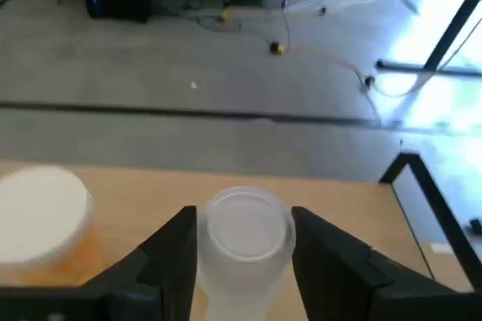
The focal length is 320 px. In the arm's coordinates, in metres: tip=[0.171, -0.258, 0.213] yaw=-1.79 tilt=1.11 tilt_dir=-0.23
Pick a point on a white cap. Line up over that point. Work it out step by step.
White cap: pixel (32, 209)
Going straight down, the gripper lands at: (243, 222)
Offset right in the picture ~ -0.082 m
Offset up in the picture ~ 0.013 m
Picture right, in the arm's axes = (cos(yaw), sin(yaw)) = (cos(-1.79), sin(-1.79)) = (-0.217, -0.976)
Picture up, in the arm's axes = (-sin(yaw), cos(yaw)) = (0.976, -0.217)
Move = offset right * picture right + offset up * picture up = -0.082 * (-0.217, -0.976) + 0.013 * (0.976, -0.217) = (0.030, 0.077) m
New position = tip + move = (0.171, -0.258) + (0.030, 0.077) = (0.201, -0.181) m
Length of the move = sqrt(0.030**2 + 0.077**2) = 0.083 m
Already lined up (within 0.02 m)? 0.083 >= 0.02, so no
